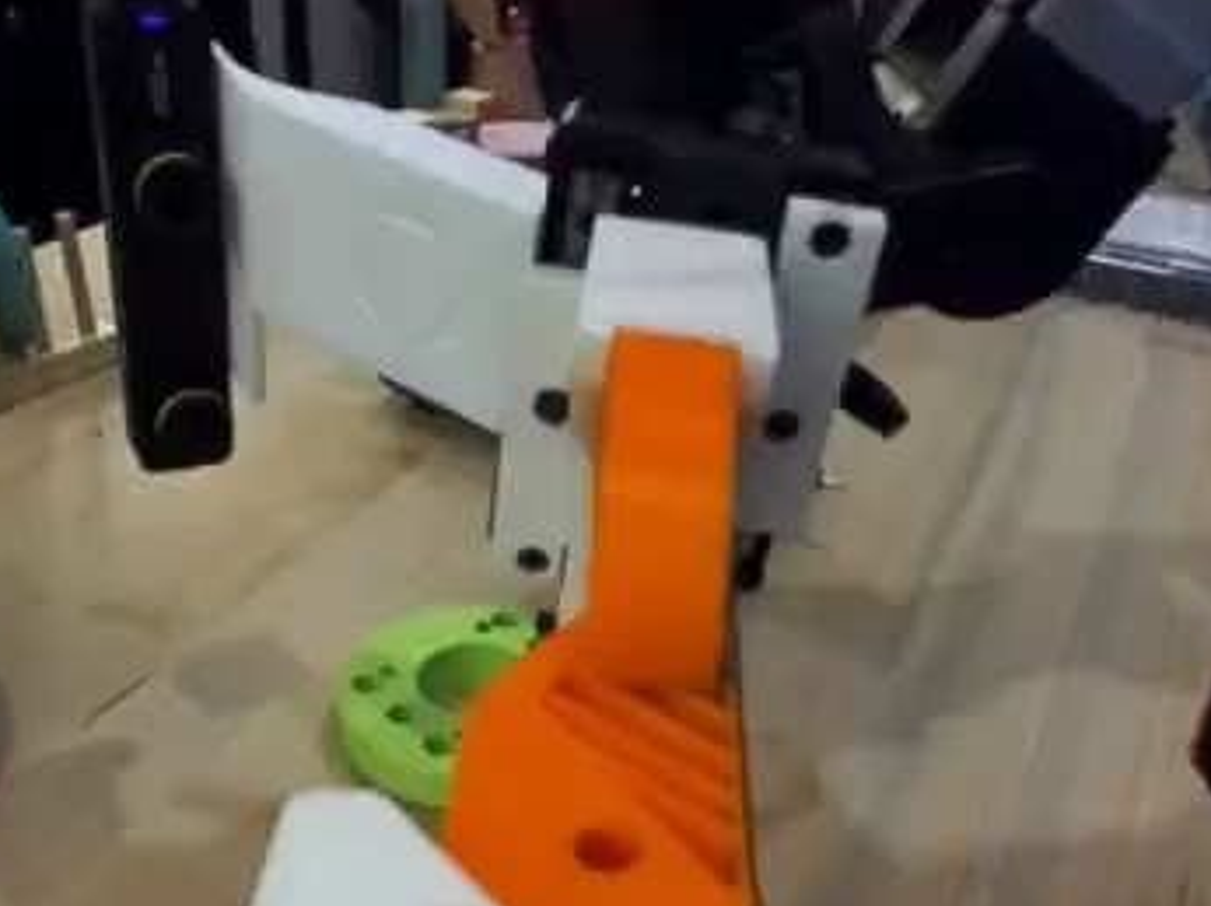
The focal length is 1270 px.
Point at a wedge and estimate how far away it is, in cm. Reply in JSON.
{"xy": [638, 746], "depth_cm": 17.2}
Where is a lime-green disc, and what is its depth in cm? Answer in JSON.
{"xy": [428, 690], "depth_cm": 42.5}
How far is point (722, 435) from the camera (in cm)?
18.2
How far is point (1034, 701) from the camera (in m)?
0.465
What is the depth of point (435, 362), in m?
0.295
